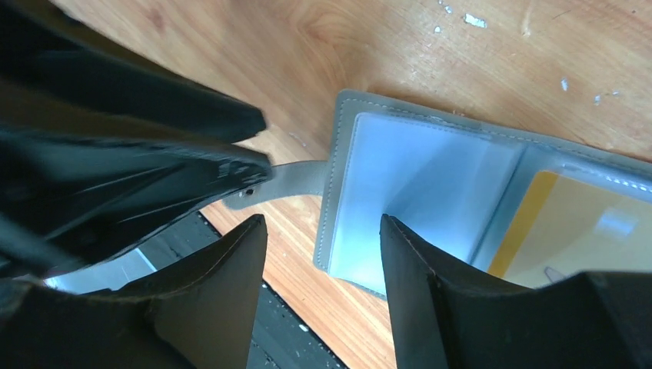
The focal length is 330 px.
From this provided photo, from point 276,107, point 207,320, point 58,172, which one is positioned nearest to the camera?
point 207,320

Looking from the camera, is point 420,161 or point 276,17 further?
point 276,17

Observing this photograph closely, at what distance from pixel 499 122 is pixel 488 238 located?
0.046 metres

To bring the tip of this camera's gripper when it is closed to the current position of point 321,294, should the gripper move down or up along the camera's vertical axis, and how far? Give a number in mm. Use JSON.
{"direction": "down", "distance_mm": 57}

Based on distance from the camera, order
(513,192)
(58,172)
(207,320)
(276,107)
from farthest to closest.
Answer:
1. (276,107)
2. (513,192)
3. (58,172)
4. (207,320)

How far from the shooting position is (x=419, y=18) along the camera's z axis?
0.130 m

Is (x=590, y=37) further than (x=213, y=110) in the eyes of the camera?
No

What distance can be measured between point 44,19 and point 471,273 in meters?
0.149

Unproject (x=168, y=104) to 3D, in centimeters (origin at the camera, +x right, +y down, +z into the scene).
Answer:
(-6.2, -3.2, 13.3)

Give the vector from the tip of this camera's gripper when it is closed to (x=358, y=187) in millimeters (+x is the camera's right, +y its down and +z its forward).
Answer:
(22, -16, 2)

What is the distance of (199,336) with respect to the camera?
7.0cm

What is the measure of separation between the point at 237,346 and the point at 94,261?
2.71 inches

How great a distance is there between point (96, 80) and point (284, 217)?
4.97 inches

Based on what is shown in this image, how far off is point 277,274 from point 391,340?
90 mm

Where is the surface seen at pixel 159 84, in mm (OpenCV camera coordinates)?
(-63, -38, 126)

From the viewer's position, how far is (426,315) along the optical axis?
0.079 m

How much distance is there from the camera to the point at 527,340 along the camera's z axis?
0.045 metres

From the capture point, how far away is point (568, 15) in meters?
0.105

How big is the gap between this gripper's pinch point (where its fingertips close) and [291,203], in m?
0.058

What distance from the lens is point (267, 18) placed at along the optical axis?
0.554 feet

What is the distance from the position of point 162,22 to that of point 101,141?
0.156 meters

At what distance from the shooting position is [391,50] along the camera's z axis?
140mm

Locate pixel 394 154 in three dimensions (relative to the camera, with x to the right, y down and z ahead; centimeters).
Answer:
(3.0, -1.2, 13.8)

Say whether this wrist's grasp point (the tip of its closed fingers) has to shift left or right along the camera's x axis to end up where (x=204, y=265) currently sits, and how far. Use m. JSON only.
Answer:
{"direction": "left", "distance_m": 0.025}

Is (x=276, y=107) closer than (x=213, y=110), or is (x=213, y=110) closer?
(x=213, y=110)

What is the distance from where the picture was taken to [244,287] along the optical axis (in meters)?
0.107

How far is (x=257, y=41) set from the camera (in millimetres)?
178
